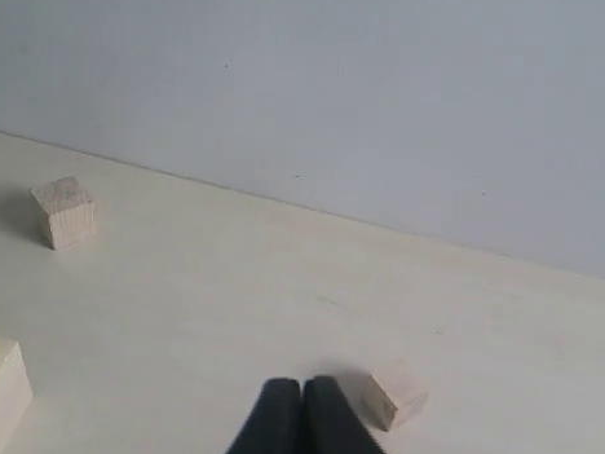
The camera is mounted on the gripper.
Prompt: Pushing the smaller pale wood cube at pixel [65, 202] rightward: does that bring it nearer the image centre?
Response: yes

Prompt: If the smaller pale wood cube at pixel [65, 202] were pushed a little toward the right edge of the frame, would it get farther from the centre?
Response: no

